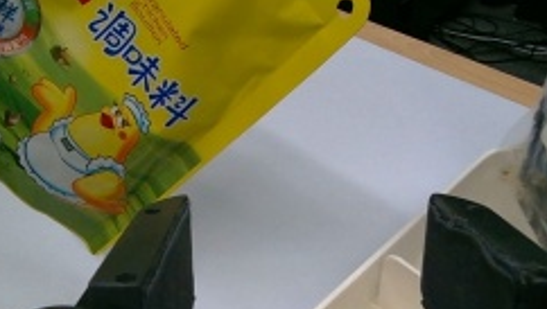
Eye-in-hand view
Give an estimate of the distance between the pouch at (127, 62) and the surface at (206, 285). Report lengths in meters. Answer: I'd say 0.144 meters.
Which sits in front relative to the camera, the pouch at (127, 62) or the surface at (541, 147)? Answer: It looks like the pouch at (127, 62) is nearer.
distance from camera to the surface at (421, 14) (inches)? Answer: Roughly 70.5 inches.
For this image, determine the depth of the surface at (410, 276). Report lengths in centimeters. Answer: The surface at (410, 276) sits about 22.7 centimeters away.
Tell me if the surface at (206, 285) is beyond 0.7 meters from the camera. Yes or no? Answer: No.
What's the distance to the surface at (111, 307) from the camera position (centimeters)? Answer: That's 6.8 centimeters.
